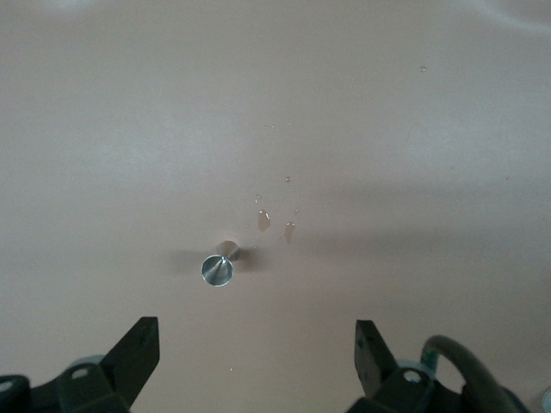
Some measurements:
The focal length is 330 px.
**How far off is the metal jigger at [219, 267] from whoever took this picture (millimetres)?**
Approx. 508 millimetres.

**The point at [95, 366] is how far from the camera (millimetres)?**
Approx. 106 millimetres.

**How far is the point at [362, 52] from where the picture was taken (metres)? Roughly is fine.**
Approx. 0.57 metres.

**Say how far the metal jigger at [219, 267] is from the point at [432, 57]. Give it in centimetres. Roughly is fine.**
Approx. 51 centimetres.

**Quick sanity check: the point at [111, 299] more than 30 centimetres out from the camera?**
Yep.

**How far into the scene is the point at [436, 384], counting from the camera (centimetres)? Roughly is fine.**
Approx. 11 centimetres.

